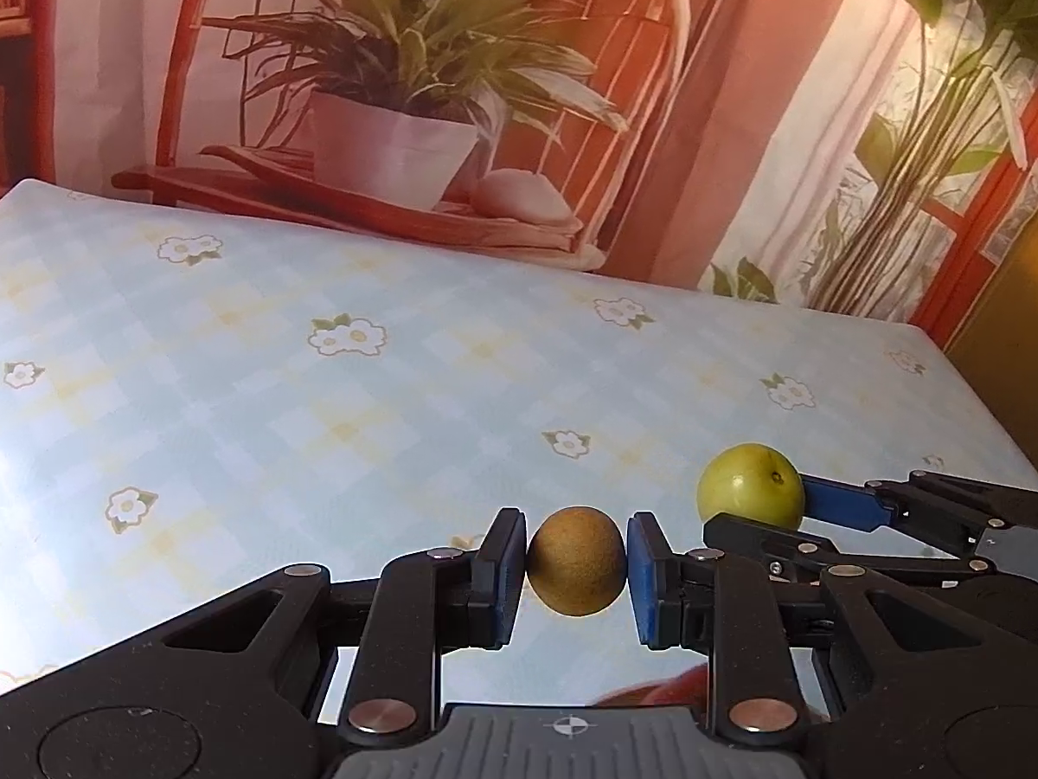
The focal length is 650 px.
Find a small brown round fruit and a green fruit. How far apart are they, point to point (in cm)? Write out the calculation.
Small brown round fruit: pixel (577, 572), depth ≈ 13.3 cm
Green fruit: pixel (746, 488), depth ≈ 25.3 cm
Difference in the image plane ≈ 7.0 cm
Depth difference = 25.3 − 13.3 = 12.0 cm
Straight-line distance = √(difference in the image plane² + depth difference²) = √(7.0² + 12.0²) = 13.9 cm
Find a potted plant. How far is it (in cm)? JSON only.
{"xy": [413, 73], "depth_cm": 45.5}
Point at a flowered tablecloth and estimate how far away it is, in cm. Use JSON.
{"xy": [240, 376], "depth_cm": 30.9}
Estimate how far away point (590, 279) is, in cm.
49.9
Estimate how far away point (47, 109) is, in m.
0.387
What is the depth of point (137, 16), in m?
0.369
